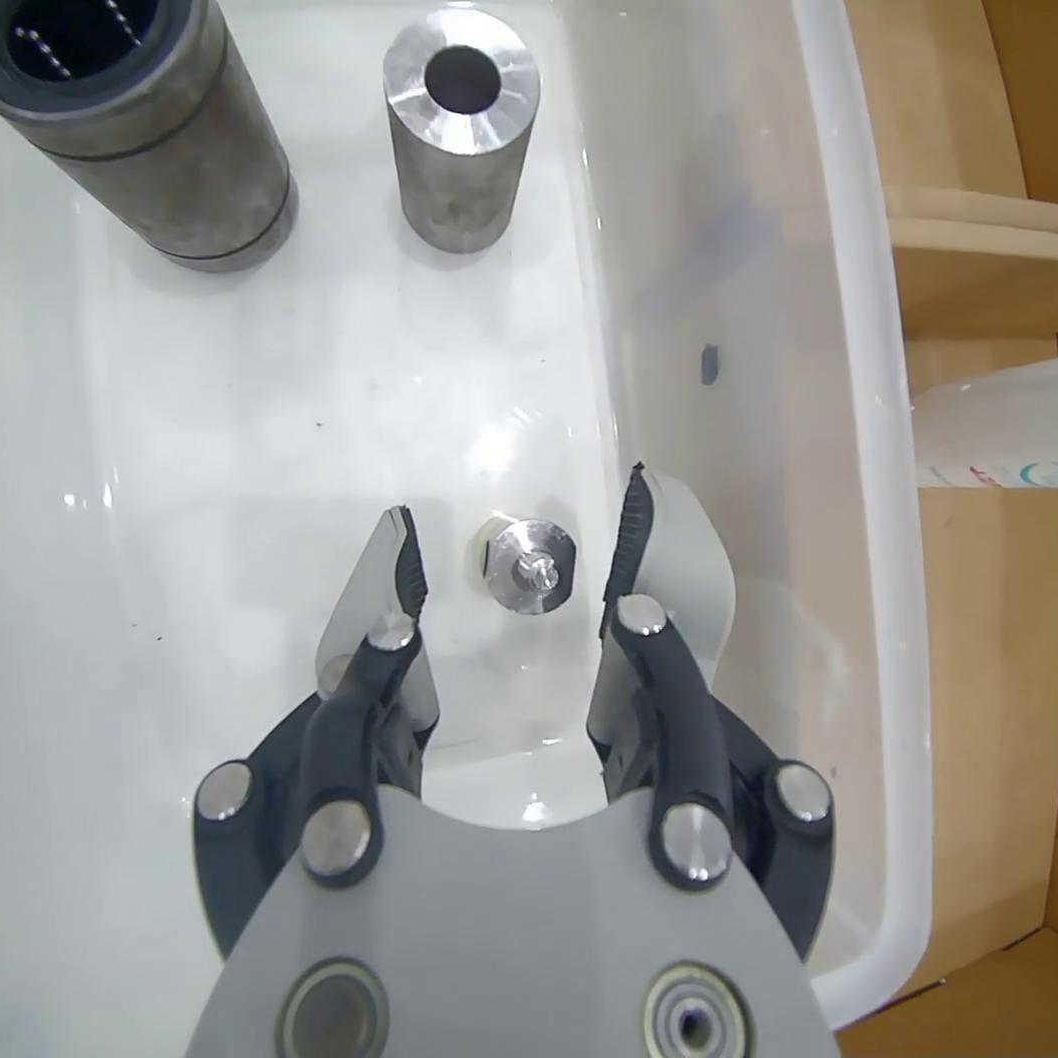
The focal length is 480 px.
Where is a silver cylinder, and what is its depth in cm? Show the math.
Location: (459, 124)
Endpoints: (392, 140), (535, 117)
Size in the image = √((535 − 392)² + (140 − 117)²) = 145 px
Physical size ≈ 3.6 cm
Distance = focal length × physical size / size in the image = 480 × 3.6 / 145 = 11.9 cm
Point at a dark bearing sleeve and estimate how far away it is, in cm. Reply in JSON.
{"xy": [128, 131], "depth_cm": 8.9}
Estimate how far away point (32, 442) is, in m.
0.142
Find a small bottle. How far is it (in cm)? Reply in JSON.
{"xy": [1045, 426], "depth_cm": 12.5}
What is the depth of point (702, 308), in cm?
11.7
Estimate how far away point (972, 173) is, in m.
0.192
